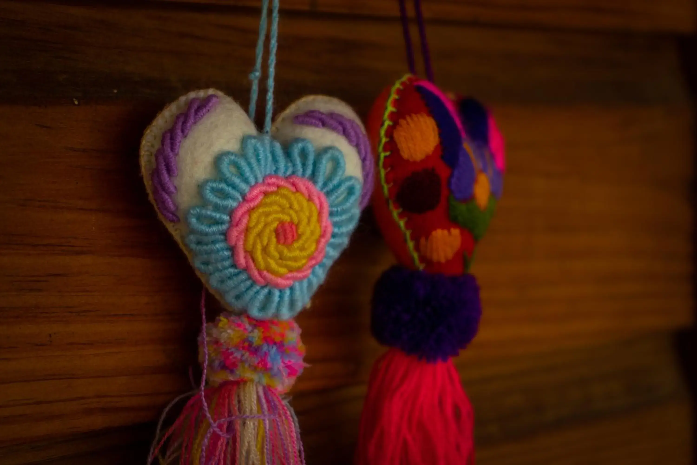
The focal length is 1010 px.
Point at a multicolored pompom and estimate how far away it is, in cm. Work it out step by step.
Pixel: (253, 351)
Endpoints: (198, 344), (302, 357)
Apparent span = √((302 - 198)² + (357 - 344)²) = 105 px
Actual span ≈ 3.6 cm
Distance = focal length × actual span / apparent span = 1010 × 3.6 / 105 = 34.6 cm
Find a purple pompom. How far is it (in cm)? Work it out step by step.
Pixel: (425, 313)
Endpoints: (373, 306), (478, 318)
Apparent span = √((478 - 373)² + (318 - 306)²) = 106 px
Actual span ≈ 3.9 cm
Distance = focal length × actual span / apparent span = 1010 × 3.9 / 106 = 37.2 cm
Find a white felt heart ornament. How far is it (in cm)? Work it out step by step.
Pixel: (257, 194)
Endpoints: (148, 127), (343, 248)
Apparent span = √((343 - 148)² + (248 - 127)²) = 229 px
Actual span ≈ 7.7 cm
Distance = focal length × actual span / apparent span = 1010 × 7.7 / 229 = 34.0 cm
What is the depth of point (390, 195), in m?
0.37
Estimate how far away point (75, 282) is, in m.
0.36
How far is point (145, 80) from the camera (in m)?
0.37
